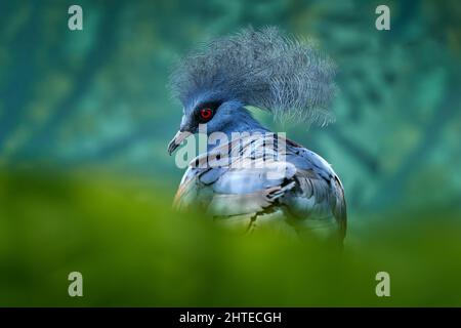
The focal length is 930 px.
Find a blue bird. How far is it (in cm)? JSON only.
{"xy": [248, 154], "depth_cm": 92.5}
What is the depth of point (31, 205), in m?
0.44
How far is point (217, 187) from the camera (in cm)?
87.5
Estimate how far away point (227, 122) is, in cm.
108.6
